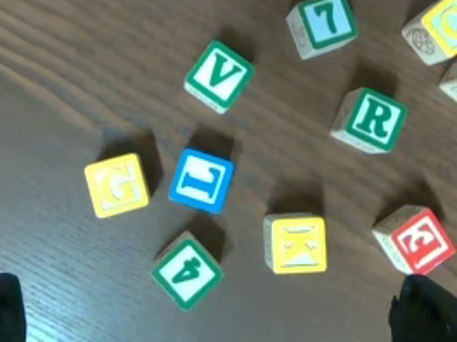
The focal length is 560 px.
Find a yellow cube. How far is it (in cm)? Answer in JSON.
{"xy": [115, 177], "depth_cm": 31.4}
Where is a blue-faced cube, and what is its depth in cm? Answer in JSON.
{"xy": [203, 177], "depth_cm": 31.7}
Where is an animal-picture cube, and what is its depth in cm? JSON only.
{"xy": [440, 31], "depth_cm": 33.4}
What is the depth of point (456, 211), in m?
0.354
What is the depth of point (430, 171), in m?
0.356
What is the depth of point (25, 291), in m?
0.334
